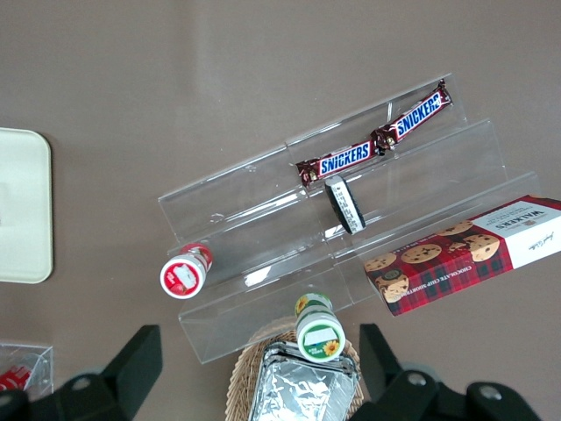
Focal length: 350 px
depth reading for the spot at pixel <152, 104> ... 554 millimetres
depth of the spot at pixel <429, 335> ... 621 millimetres
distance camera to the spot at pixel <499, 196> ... 558 millimetres
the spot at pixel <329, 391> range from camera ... 541 millimetres
